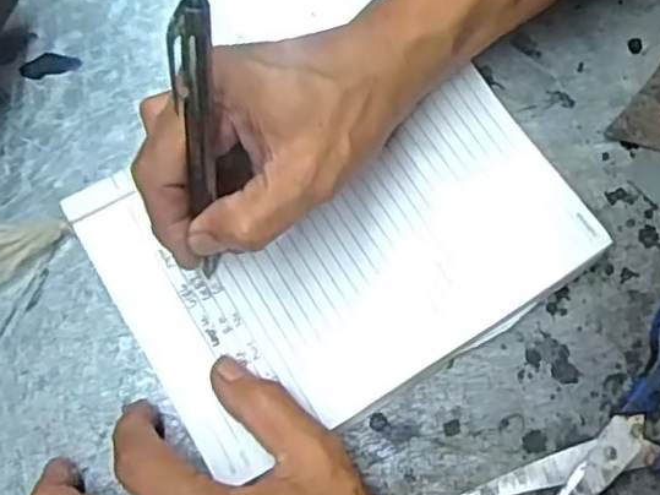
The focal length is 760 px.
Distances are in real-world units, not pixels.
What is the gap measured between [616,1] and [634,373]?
0.182 meters

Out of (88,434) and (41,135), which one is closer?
(88,434)

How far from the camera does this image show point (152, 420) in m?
0.314

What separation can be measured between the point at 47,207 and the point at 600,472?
0.897 ft

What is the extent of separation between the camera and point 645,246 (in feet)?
1.117

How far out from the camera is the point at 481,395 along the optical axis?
0.330m

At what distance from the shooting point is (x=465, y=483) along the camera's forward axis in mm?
320

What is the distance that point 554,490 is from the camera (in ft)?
1.033

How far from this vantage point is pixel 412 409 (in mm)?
331

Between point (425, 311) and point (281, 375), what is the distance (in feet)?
0.224

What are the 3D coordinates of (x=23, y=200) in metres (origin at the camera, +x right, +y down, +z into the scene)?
(-0.142, -0.022, 0.368)

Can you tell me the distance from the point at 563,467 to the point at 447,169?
0.461ft

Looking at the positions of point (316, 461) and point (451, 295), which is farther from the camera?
point (451, 295)

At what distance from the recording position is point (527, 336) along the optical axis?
1.099 feet

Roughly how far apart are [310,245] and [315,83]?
0.079 meters

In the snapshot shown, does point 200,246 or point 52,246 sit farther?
point 52,246

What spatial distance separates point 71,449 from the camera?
0.336m

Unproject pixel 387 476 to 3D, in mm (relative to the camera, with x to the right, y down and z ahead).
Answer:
(25, 97, 325)

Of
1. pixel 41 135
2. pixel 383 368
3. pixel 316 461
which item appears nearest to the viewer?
pixel 316 461

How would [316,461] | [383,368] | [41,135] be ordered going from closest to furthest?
1. [316,461]
2. [383,368]
3. [41,135]

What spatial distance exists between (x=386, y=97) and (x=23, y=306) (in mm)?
188

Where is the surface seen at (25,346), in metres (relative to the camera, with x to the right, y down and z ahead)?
(-0.135, 0.044, 0.350)

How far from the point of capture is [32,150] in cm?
37.5
